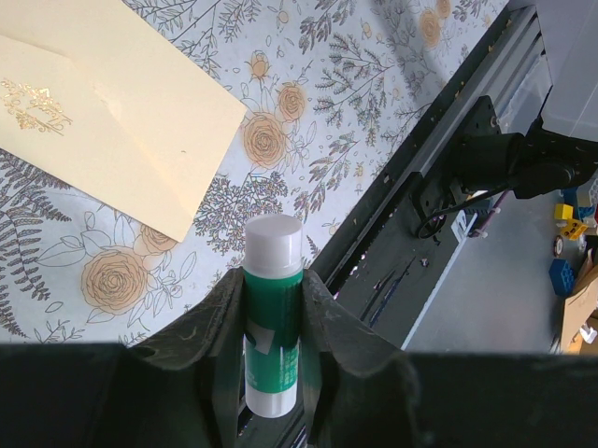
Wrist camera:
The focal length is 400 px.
(1) From the viewpoint of this shot, is the spot at (x=108, y=168) under 41 centimetres away?
a) No
b) Yes
Solution: b
(2) Is the distance from the camera to the spot at (x=7, y=33) smaller than the distance from the camera to the spot at (x=232, y=319)?
a) Yes
b) No
Solution: b
(3) What distance separates the spot at (x=134, y=293) from the camera?
a) 12.5 centimetres
b) 24.7 centimetres
Solution: b
(4) what depth is the spot at (x=183, y=90) at
a) 50.1 centimetres
b) 7.0 centimetres
c) 26.0 centimetres
d) 13.5 centimetres
Solution: c
(5) Depth to the spot at (x=321, y=110), please.
a) 34.4 centimetres
b) 73.2 centimetres
Solution: a
(6) depth of the spot at (x=422, y=213)
a) 43.8 centimetres
b) 21.6 centimetres
Solution: a
